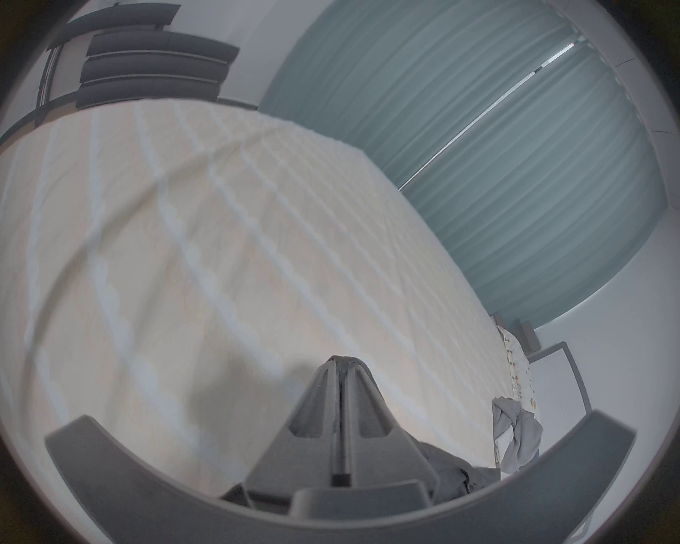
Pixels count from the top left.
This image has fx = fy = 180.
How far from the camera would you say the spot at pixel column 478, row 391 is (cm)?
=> 33.4
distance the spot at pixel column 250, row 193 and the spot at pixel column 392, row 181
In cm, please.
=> 125.4
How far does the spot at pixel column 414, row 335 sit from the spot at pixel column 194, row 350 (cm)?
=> 28.5
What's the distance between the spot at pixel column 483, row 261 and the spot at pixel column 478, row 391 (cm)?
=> 114.7
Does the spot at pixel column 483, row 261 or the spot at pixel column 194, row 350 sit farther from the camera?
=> spot at pixel column 483, row 261
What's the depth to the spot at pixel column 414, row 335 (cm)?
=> 27.4
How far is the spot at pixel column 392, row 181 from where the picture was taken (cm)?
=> 122.0
